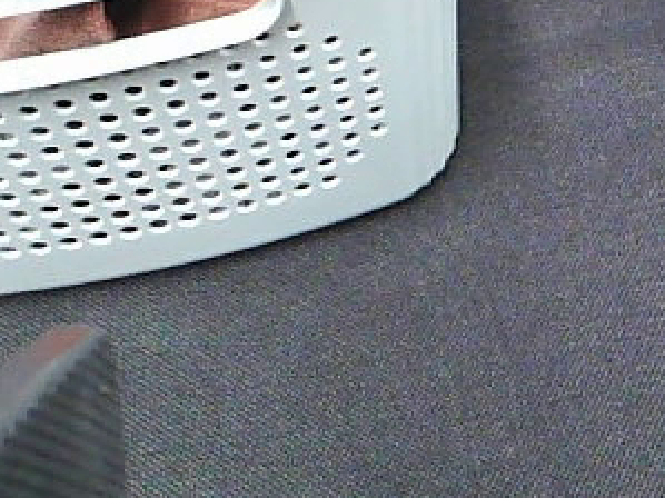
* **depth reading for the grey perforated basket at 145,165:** 37.8 centimetres
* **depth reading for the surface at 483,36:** 48.2 centimetres
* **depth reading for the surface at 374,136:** 39.3 centimetres
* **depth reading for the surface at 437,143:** 41.7 centimetres
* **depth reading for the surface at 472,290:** 41.4 centimetres
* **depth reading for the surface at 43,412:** 10.6 centimetres
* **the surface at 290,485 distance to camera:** 38.4 centimetres
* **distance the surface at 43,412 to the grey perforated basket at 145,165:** 27.8 centimetres
